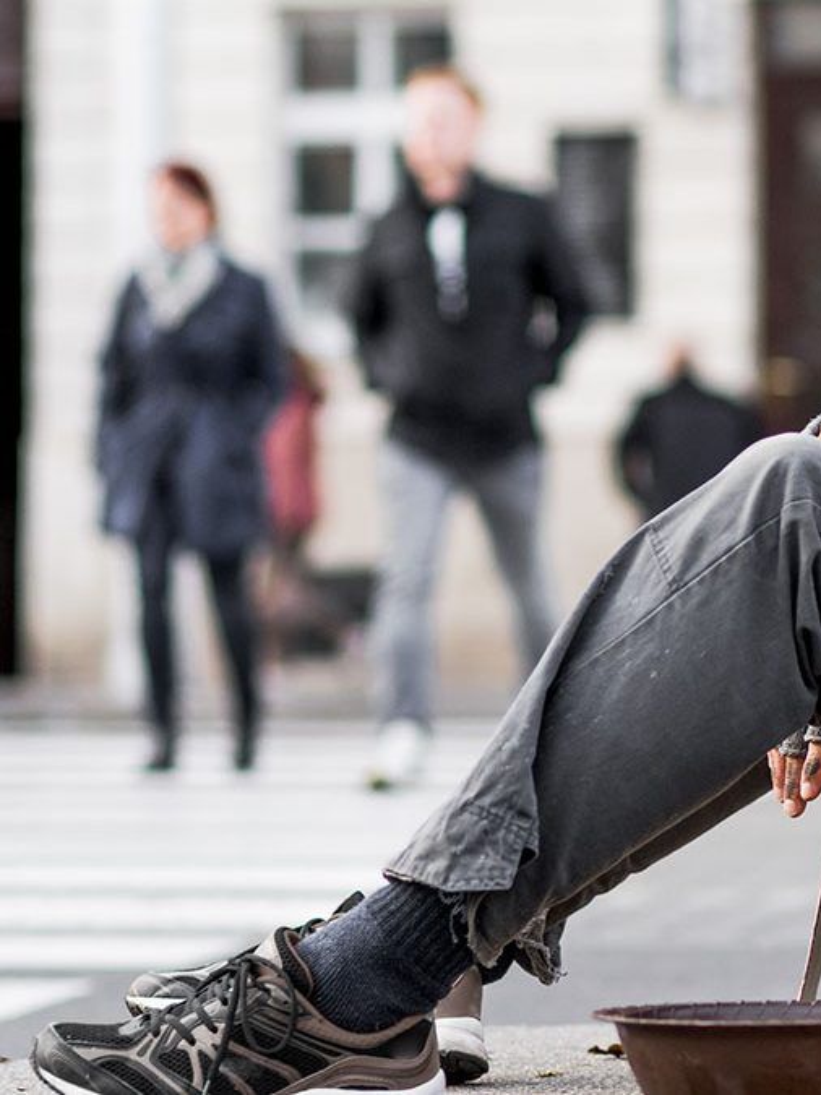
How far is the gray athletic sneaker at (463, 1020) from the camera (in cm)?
650.0
